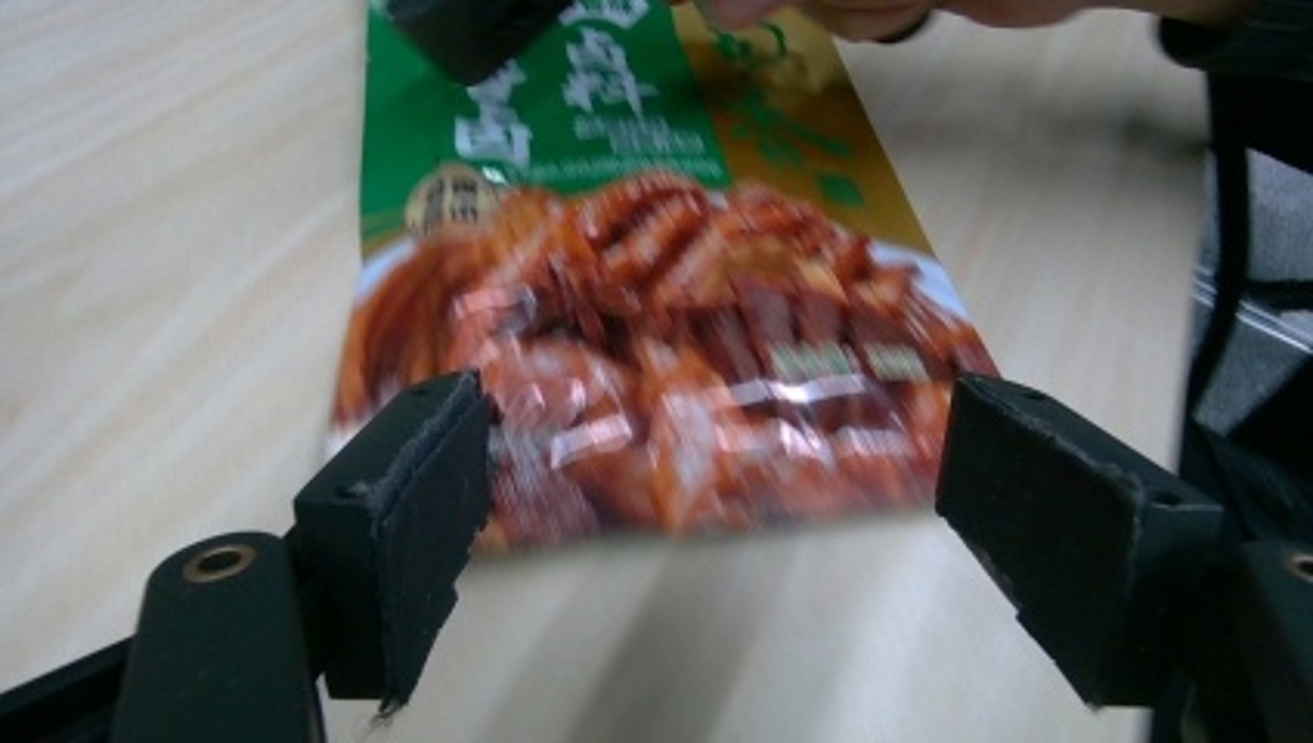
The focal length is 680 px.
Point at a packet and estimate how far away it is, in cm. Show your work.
Position in the image: (645, 243)
Opposite edges: (360, 286), (929, 252)
Size in the image = √((929 - 360)² + (286 - 252)²) = 570 px
True size ≈ 15.6 cm
Depth = focal length · true size / size in the image = 680 · 15.6 / 570 = 18.6 cm
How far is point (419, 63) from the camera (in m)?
0.208
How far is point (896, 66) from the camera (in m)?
0.255
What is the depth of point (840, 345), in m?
0.168
